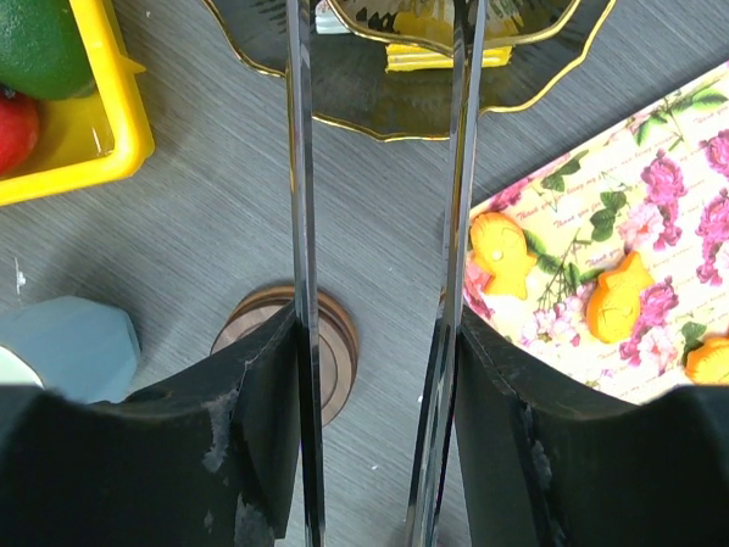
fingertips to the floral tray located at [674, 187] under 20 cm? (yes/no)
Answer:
No.
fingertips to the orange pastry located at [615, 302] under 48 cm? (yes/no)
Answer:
Yes.
